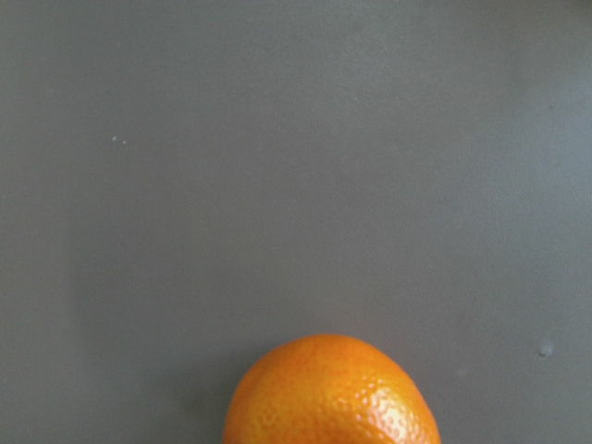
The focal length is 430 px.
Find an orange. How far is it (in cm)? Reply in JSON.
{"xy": [324, 388], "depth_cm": 13.4}
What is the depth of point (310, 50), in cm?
19.4
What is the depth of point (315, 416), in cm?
13.0
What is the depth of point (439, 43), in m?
0.192
